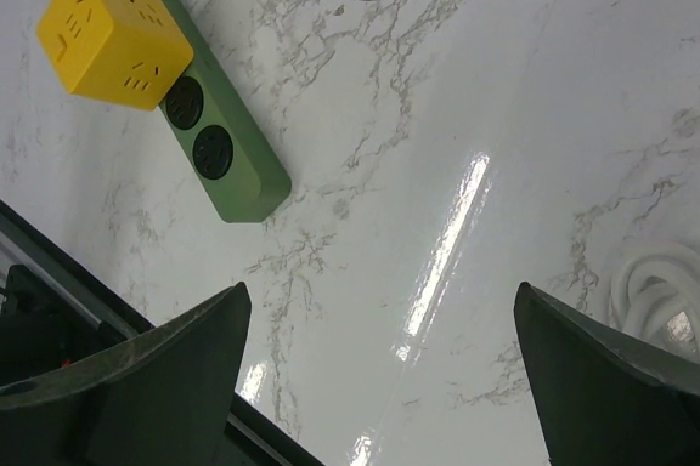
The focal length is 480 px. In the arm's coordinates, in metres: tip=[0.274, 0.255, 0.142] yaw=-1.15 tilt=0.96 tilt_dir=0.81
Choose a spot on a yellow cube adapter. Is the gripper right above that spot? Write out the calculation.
Yellow cube adapter: at (114, 45)
Where the gripper would land: (492, 267)
Gap right in the image ≈ -0.202 m
Gap up in the image ≈ 0.132 m
Image right, in the arm's axes = (cos(yaw), sin(yaw)) = (cos(-1.15), sin(-1.15)) = (0.408, -0.913)
Image up, in the arm's axes = (-sin(yaw), cos(yaw)) = (0.913, 0.408)
Move = gap right × image right + gap up × image up = -0.202 × (0.408, -0.913) + 0.132 × (0.913, 0.408) = (0.038, 0.238) m
New position = tip + move = (0.274, 0.255) + (0.038, 0.238) = (0.312, 0.493) m
Distance to move = √(0.038² + 0.238²) = 0.241 m
Lined up (within 0.02 m)? 0.241 ≥ 0.02, so no
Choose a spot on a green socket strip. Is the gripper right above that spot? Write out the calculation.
Green socket strip: at (247, 182)
Where the gripper would land: (492, 267)
Gap right in the image ≈ -0.151 m
Gap up in the image ≈ 0.052 m
Image right, in the arm's axes = (cos(yaw), sin(yaw)) = (cos(-1.15), sin(-1.15)) = (0.408, -0.913)
Image up, in the arm's axes = (-sin(yaw), cos(yaw)) = (0.913, 0.408)
Move = gap right × image right + gap up × image up = -0.151 × (0.408, -0.913) + 0.052 × (0.913, 0.408) = (-0.014, 0.159) m
New position = tip + move = (0.274, 0.255) + (-0.014, 0.159) = (0.260, 0.414) m
Distance to move = √((-0.014)² + 0.159²) = 0.160 m
Lined up (within 0.02 m)? 0.160 ≥ 0.02, so no
